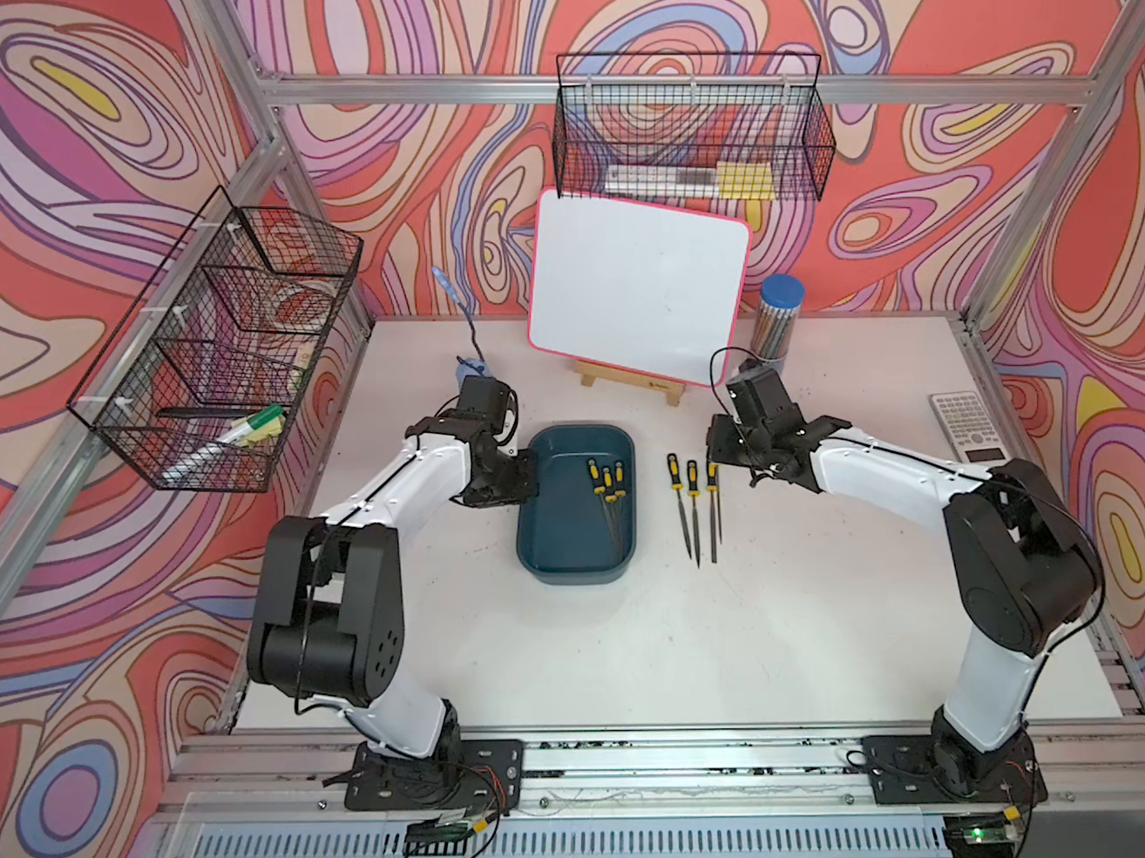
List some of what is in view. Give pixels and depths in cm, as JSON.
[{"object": "teal plastic storage box", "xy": [567, 533], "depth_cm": 92.2}, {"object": "file tool one", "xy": [678, 485], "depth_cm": 99.0}, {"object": "file tool two", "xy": [693, 473], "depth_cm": 99.8}, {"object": "file tool five", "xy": [618, 467], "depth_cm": 100.1}, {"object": "file tool seven", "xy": [607, 477], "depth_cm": 98.6}, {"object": "file tool six", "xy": [599, 489], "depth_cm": 98.2}]
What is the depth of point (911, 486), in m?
0.56
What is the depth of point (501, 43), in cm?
88.9
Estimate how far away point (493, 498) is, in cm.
80.8
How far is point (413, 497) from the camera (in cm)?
55.4
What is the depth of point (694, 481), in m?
0.99
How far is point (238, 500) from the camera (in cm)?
89.3
